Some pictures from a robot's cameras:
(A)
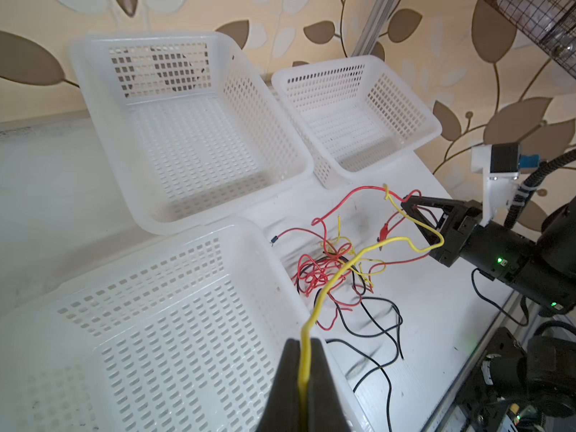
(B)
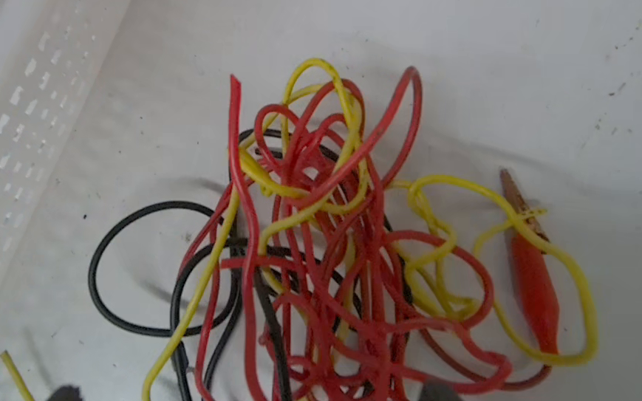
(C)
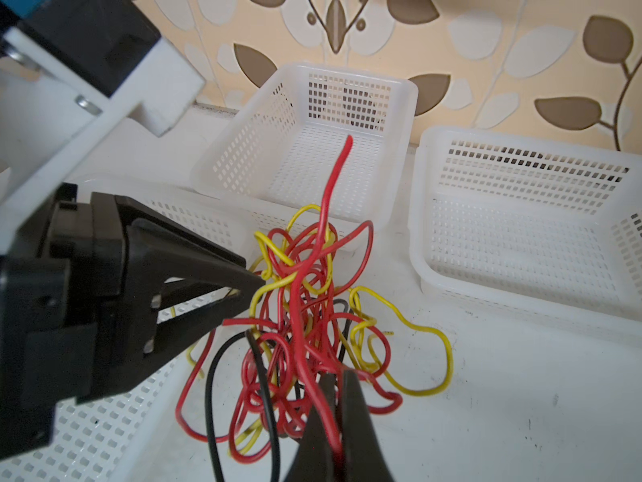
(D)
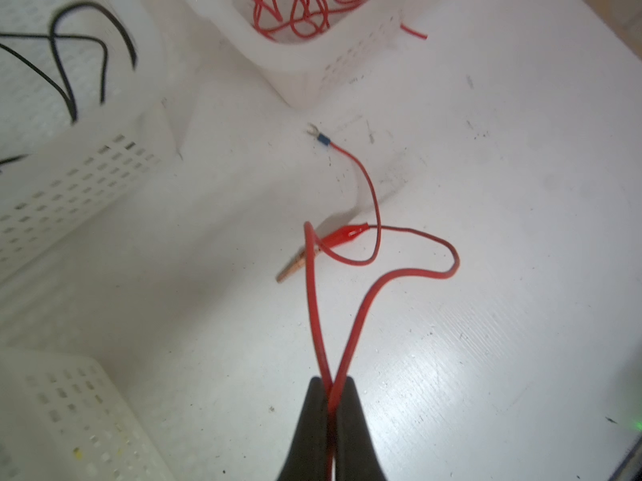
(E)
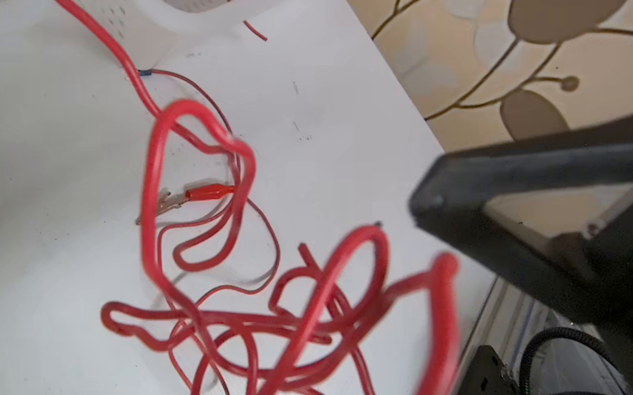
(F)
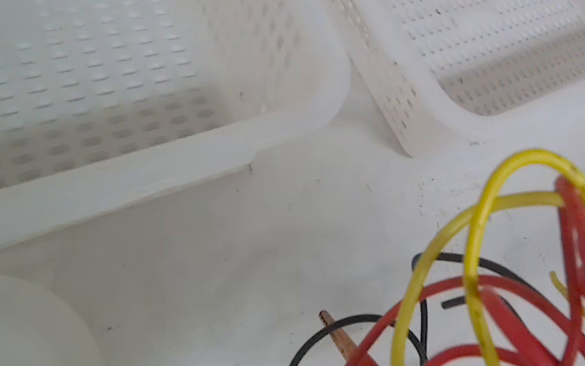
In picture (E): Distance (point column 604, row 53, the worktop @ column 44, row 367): 598 mm.
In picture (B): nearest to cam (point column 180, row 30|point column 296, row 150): Point column 296, row 150.
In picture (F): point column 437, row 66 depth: 369 mm.
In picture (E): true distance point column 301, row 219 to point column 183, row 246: 120 mm.
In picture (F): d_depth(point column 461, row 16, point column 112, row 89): 78 mm.
